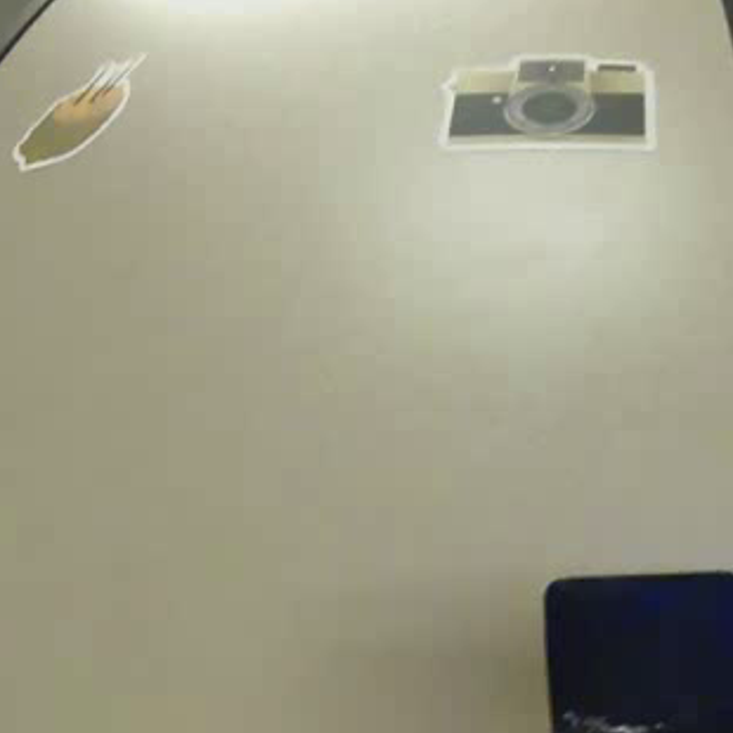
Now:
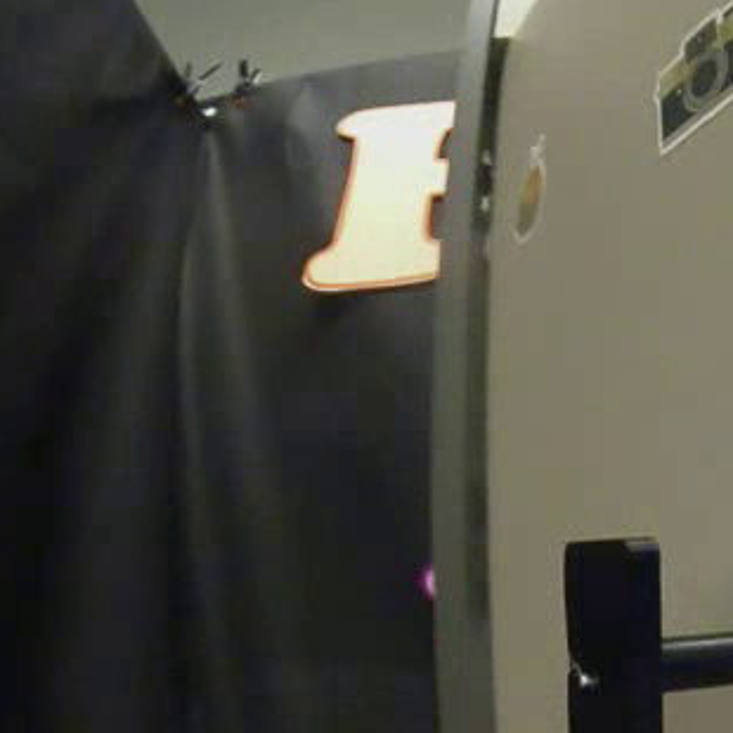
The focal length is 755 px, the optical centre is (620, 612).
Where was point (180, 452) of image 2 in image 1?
hidden
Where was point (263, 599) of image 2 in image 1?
hidden
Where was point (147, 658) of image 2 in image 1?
out of view
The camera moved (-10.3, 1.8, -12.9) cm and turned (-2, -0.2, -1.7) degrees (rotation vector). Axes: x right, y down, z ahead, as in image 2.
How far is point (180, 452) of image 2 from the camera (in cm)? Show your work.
Same point in image 1: hidden, so can't triangulate
Depth by eye ≈ 63.0 cm
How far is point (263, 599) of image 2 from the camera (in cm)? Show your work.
Same point in image 1: hidden, so can't triangulate
Depth by eye ≈ 65.9 cm
